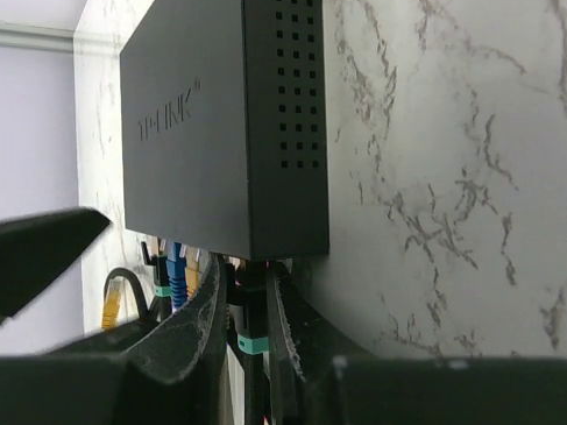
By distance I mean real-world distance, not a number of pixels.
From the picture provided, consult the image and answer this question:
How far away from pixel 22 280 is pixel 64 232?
21 mm

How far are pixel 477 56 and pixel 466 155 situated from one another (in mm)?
19

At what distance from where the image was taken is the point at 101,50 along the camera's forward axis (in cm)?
44.4

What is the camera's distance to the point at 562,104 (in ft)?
0.246

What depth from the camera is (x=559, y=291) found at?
0.077 m

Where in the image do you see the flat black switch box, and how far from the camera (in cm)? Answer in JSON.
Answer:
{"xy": [224, 101], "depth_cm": 12.7}

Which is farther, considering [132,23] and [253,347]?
[132,23]

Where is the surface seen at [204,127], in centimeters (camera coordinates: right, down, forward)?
(-2.5, -2.7, 14.1)

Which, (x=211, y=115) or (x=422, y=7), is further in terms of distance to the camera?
(x=211, y=115)

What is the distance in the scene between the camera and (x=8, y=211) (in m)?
0.672

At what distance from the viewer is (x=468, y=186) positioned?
0.299 ft

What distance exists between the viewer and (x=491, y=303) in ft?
0.288

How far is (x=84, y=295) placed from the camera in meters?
0.678

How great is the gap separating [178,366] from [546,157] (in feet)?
0.225

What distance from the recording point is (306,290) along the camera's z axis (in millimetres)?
142

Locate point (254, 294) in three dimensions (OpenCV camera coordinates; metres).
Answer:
(-0.009, 0.024, 0.135)

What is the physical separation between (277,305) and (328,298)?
33 mm

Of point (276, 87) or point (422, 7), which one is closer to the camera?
point (422, 7)
